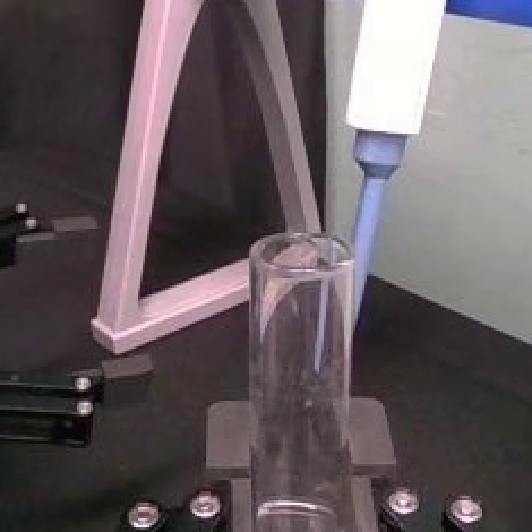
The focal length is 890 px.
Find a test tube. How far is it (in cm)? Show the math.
Position in the image: (302, 272)
Edges: (254, 422), (347, 422)
Size in the image = 347 - 254 = 93 px
Physical size: about 1.5 cm
Distance = focal length * physical size / size in the image = 890 * 1.5 / 93 = 14.4 cm
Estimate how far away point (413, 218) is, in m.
0.947
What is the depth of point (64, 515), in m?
0.386
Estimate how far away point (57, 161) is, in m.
0.739
